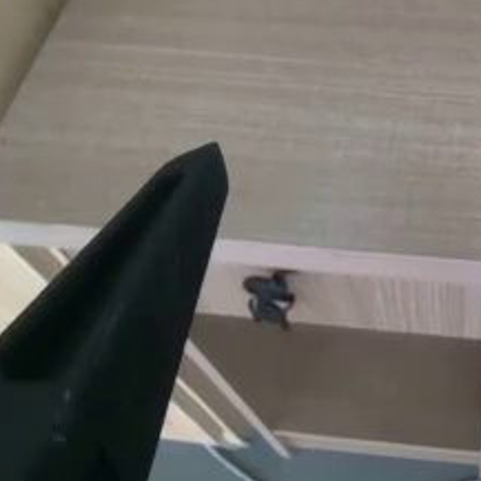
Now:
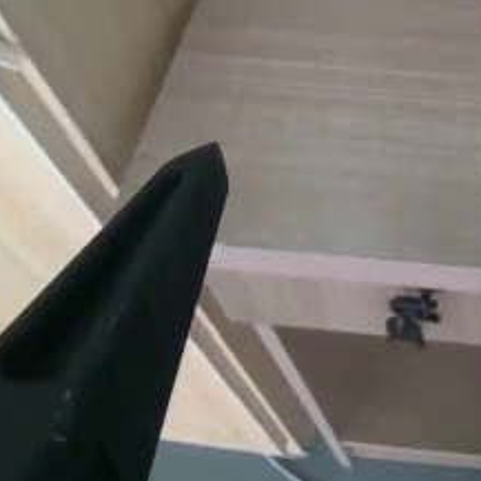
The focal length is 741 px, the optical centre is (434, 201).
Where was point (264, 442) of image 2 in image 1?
[197, 432]
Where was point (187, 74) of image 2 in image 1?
[53, 59]
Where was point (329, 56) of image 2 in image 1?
[194, 42]
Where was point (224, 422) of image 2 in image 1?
hidden
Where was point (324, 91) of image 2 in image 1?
[185, 76]
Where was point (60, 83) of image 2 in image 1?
out of view
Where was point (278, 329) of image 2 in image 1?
hidden
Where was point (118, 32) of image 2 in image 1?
out of view
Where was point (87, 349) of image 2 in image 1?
on the gripper
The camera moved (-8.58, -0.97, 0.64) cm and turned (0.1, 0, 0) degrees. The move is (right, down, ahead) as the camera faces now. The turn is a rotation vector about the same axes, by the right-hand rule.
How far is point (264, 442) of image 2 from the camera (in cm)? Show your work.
In image 1: (197, 432)
Lens distortion: small
Without the rotation = (197, 432) rotated by (-0.1, 0, 0) degrees = (197, 433)
Shift in x = 197 - 264 = -67 px
Pixels from centre = 197 - 434 = -237 px
Depth = (focal length * move right - pixels from centre * move ahead) / shift = (741 * (-8.58) - (-237) * 0.64) / (-67) = (-6357.78 - (-151.68)) / (-67) = -6206.1 / (-67) = 92.6 cm
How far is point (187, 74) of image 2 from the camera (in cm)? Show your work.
In image 1: (53, 59)
Lens distortion: small
Without the rotation = (53, 59) rotated by (-0.1, 0, 0) degrees = (53, 60)
Shift in x = 53 - 187 = -134 px
Pixels from centre = 53 - 434 = -381 px
Depth = (focal length * move right - pixels from centre * move ahead) / shift = (741 * (-8.58) - (-381) * 0.64) / (-134) = (-6357.78 - (-243.84)) / (-134) = -6113.94 / (-134) = 45.6 cm
